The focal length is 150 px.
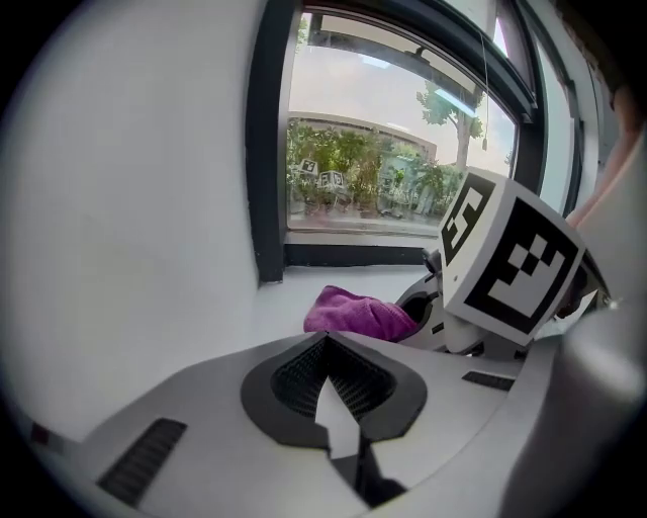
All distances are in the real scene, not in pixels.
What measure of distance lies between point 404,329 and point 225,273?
0.602 ft

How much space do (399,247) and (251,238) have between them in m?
0.303

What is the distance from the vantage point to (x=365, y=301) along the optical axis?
0.148 m

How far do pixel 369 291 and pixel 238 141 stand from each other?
0.299m

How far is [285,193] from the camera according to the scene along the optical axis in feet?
0.944

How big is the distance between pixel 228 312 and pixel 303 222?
0.880 feet

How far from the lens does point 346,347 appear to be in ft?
0.271

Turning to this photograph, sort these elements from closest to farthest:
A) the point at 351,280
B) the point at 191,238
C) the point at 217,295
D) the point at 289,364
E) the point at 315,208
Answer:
the point at 289,364
the point at 191,238
the point at 217,295
the point at 351,280
the point at 315,208

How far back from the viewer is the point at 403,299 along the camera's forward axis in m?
0.158

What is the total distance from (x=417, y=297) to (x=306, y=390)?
128mm

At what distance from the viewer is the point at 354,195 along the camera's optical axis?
35.9 cm

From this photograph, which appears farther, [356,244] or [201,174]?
[356,244]

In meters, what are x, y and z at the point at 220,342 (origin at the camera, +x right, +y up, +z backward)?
(-0.096, -0.079, -0.115)

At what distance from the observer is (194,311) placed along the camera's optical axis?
8.7 centimetres

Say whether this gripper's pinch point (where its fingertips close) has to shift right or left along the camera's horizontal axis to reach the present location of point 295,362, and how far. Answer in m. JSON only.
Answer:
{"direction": "left", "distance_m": 0.023}

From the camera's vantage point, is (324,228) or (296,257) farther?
(324,228)

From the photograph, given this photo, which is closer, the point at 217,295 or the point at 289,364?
the point at 289,364

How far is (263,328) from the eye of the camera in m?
0.187

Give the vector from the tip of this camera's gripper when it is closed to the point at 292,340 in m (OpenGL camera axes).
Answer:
(-0.028, 0.000, 0.020)

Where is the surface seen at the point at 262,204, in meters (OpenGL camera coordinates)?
(-0.086, 0.074, -0.198)

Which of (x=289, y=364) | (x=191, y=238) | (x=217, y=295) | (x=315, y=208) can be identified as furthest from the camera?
(x=315, y=208)

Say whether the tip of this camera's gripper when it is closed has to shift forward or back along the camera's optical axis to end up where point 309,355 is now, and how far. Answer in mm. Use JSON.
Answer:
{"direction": "back", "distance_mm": 29}

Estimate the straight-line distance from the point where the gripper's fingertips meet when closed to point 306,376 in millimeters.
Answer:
41

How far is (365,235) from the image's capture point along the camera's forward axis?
1.196ft

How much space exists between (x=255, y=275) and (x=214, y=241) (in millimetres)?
126

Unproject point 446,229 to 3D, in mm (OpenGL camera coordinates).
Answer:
(84, 20, -88)

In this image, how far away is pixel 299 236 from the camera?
0.324 m
